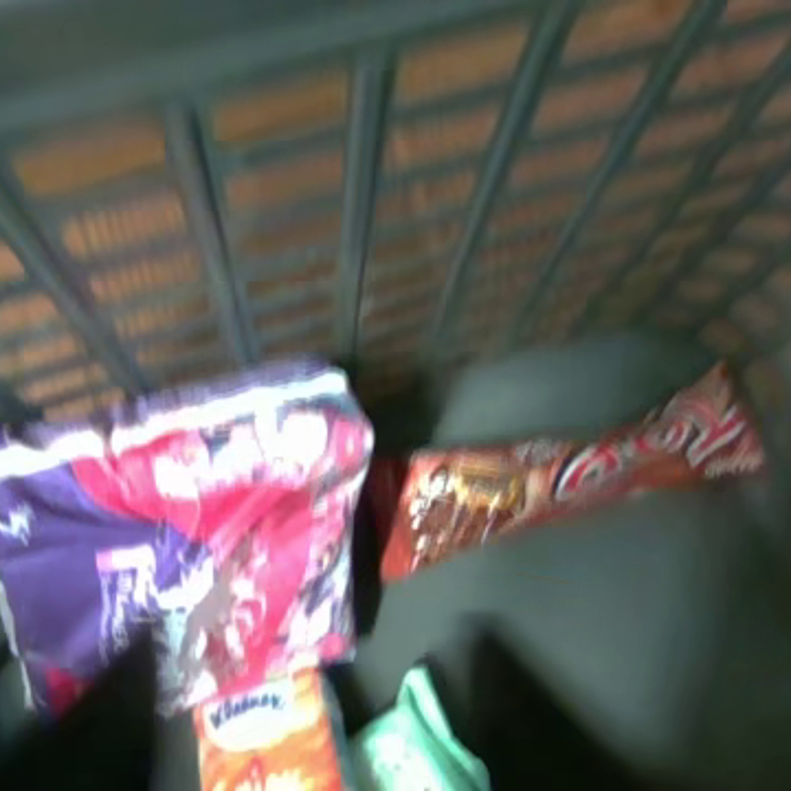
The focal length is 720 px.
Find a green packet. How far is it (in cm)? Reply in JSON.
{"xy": [409, 754], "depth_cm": 26.7}
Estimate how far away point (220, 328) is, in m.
0.209
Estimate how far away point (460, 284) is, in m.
0.232
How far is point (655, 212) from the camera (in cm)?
22.8
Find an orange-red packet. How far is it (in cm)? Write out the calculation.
Location: (264, 728)
Opposite edges: (198, 743), (332, 729)
Size in pixels = √((332 - 198)² + (743 - 729)²) = 135 px
Real size ≈ 4.9 cm
Depth = focal length · real size / size in pixels = 720 · 4.9 / 135 = 26.1 cm
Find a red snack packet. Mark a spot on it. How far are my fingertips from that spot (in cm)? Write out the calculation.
Where the fingertips would meet: at (304, 649), depth ≈ 9.5 cm
Red snack packet: at (453, 497), depth ≈ 29.5 cm
Ahead = object depth - fingertip depth = 29.5 - 9.5 = 20.0 cm
Right of the fingertips ≈ 6.0 cm
Down from the fingertips ≈ 0.8 cm
Straight-line distance = √(ahead² + right² + down²) = √(20.0² + 6.0² + 0.8²) = 20.9 cm
